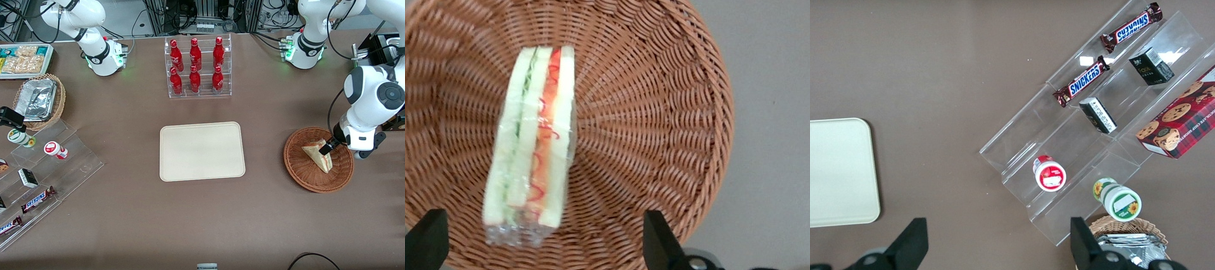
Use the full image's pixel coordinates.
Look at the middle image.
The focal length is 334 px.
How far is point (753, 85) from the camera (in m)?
0.319
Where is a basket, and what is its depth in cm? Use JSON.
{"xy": [639, 70], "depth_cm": 30.2}
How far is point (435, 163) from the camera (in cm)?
30.6
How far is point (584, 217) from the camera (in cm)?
32.2
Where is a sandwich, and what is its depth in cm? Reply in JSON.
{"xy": [533, 147], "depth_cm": 22.4}
